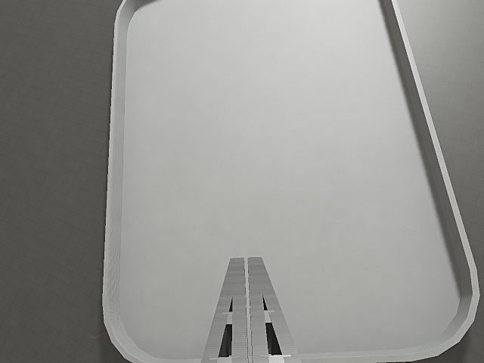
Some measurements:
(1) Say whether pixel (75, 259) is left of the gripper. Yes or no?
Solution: yes
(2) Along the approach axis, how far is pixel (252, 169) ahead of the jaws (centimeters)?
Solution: Pixel (252, 169) is 12.9 centimeters ahead.
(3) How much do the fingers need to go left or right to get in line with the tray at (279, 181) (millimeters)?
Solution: Roughly 27 millimeters right.
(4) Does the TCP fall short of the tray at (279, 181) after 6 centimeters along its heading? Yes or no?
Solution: yes
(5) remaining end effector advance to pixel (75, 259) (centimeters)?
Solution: Looks like 11.2 centimeters.
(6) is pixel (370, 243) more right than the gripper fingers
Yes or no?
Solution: yes
